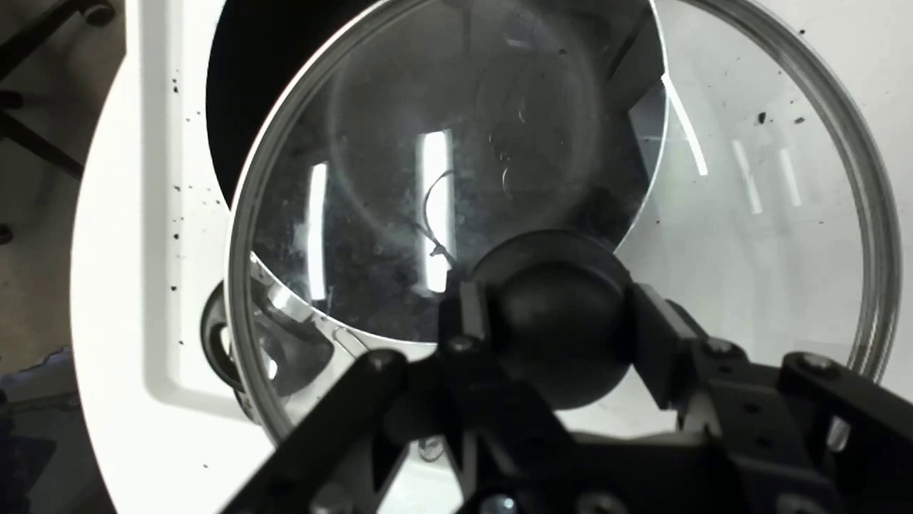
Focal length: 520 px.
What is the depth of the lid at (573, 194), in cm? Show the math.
Real span: about 24.8 cm
Endpoints: (232, 230), (882, 163)
Apparent span = sqrt((882 - 232)^2 + (230 - 163)^2) = 653 px
Depth = focal length * real span / apparent span = 520 * 24.8 / 653 = 19.7 cm
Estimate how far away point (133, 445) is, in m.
0.50
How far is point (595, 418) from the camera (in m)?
0.40
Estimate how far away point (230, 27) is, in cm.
27.6
